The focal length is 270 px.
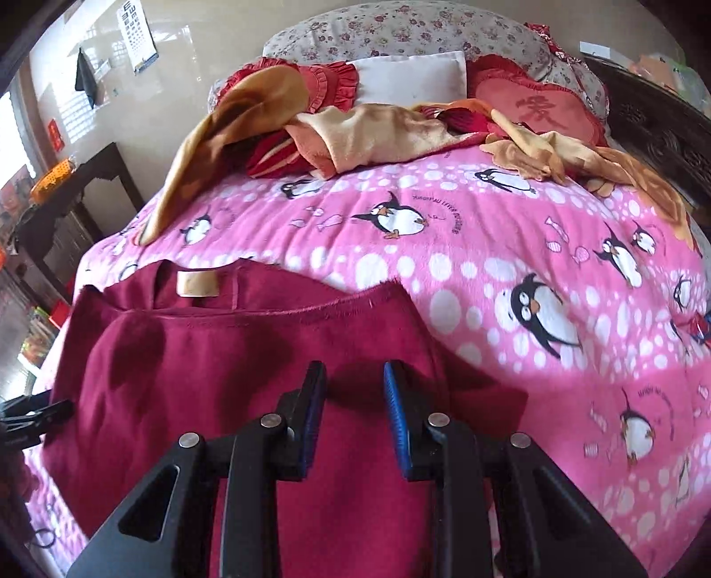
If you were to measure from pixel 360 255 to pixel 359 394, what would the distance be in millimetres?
81

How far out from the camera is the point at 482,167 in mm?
217

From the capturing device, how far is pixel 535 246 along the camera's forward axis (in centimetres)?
15.3

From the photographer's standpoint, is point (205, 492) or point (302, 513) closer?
point (205, 492)

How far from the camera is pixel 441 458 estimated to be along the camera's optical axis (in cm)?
6.4

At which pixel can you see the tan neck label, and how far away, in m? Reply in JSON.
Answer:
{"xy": [198, 283], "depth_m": 0.177}

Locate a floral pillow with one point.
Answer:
(401,31)

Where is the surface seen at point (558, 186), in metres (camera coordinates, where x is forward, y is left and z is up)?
(0.187, -0.187, 0.104)

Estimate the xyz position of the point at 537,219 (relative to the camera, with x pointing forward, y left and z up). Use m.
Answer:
(0.164, -0.134, 0.058)

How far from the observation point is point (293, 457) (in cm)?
6.5

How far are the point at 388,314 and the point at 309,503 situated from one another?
91 mm

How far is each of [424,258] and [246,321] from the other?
10.2 centimetres

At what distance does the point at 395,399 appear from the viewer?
0.090 meters

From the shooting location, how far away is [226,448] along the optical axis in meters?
0.068

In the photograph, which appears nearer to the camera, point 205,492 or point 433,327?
point 205,492

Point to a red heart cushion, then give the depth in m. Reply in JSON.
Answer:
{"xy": [538, 111], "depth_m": 0.432}

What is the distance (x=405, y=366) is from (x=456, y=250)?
0.245 feet

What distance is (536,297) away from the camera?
126mm

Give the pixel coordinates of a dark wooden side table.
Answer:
(66,209)

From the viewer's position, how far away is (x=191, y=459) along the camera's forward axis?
0.056m

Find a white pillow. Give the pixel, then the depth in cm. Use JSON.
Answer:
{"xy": [414, 77], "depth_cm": 46.8}

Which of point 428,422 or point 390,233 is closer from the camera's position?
point 428,422
